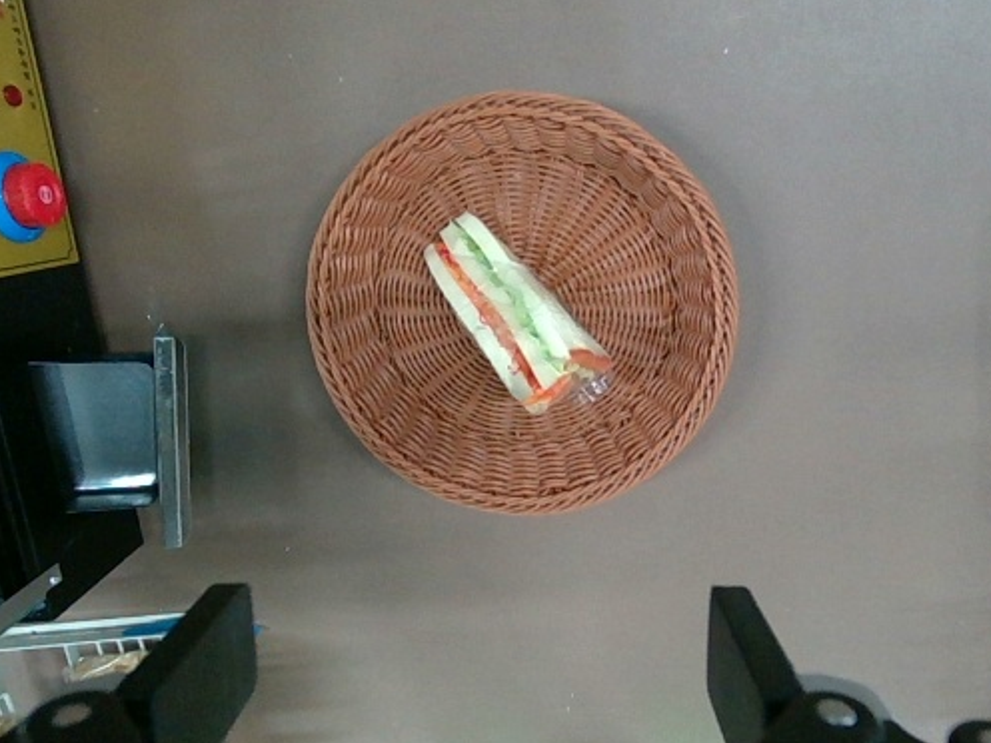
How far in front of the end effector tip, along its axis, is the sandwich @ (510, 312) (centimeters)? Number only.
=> 32.7
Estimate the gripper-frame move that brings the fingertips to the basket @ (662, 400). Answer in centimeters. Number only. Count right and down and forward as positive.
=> [9.9, 5.0, 39.3]
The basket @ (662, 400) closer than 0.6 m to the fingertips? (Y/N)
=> Y.
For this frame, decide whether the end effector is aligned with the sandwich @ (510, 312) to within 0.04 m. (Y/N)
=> Y.
